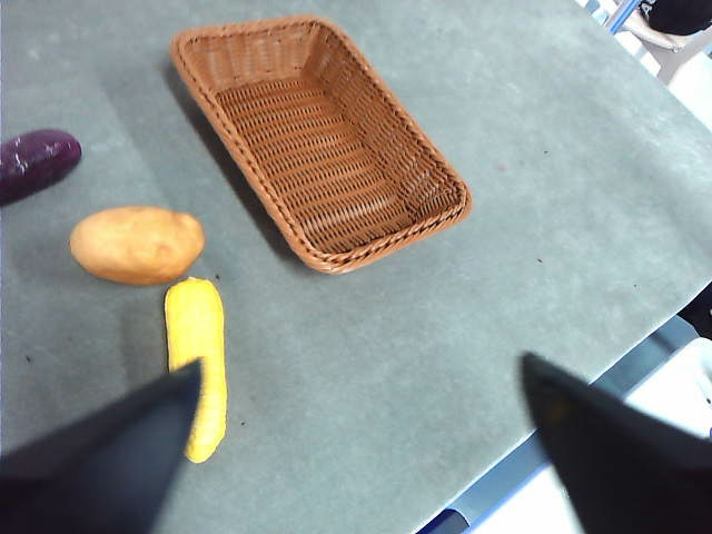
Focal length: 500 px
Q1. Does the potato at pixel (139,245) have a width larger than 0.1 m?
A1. no

